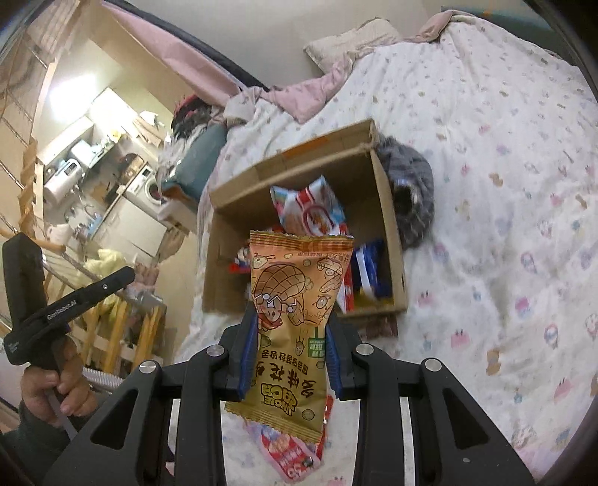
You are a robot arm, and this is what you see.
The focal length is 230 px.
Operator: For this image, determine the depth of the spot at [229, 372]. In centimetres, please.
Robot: About 7.1 centimetres from the camera.
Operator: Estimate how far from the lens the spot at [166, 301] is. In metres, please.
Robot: Roughly 1.739 metres from the viewpoint.
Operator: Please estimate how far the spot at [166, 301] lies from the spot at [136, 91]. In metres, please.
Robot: About 2.844 metres, straight-line.
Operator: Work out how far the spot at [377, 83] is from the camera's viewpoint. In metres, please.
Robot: About 0.552 metres from the camera.
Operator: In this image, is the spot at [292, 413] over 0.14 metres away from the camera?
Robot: no
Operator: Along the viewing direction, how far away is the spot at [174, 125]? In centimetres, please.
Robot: Its depth is about 93.6 centimetres.
